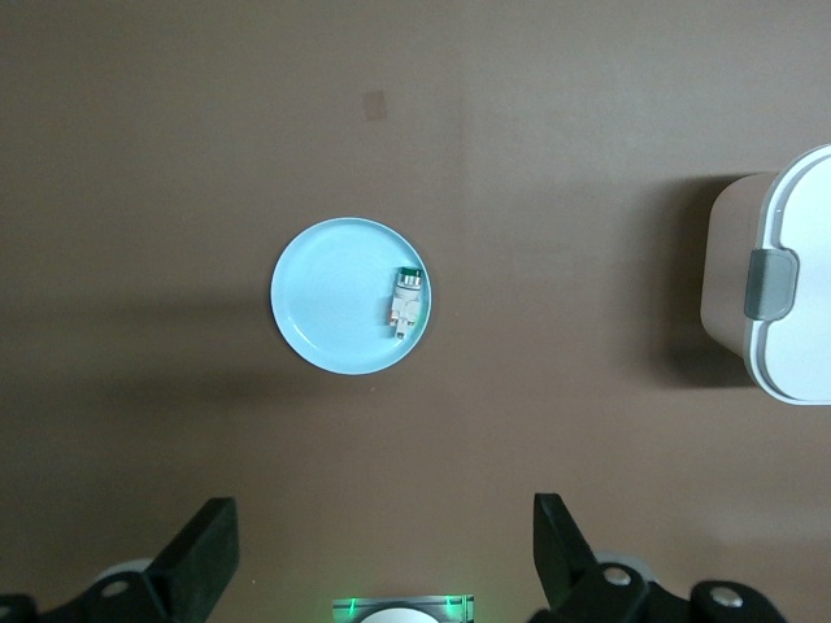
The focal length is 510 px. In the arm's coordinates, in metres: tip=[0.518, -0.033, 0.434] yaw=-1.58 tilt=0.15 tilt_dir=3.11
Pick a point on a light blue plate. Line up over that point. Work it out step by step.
Light blue plate: at (333, 282)
Where the gripper would land: (411, 284)
Gap right in the picture ≈ -0.093 m
Gap up in the picture ≈ 0.000 m
Picture right, in the arm's axes = (cos(yaw), sin(yaw)) = (cos(-1.58), sin(-1.58)) = (-0.009, -1.000)
Picture up, in the arm's axes = (-sin(yaw), cos(yaw)) = (1.000, -0.009)
Move = gap right × picture right + gap up × picture up = -0.093 × (-0.009, -1.000) + 0.000 × (1.000, -0.009) = (0.001, 0.093) m
Goal = tip + move = (0.518, -0.033) + (0.001, 0.093) = (0.519, 0.060) m
Distance to move = √(0.001² + 0.093²) = 0.093 m
Lined up to begin with (within 0.02 m)? 0.093 ≥ 0.02, so no
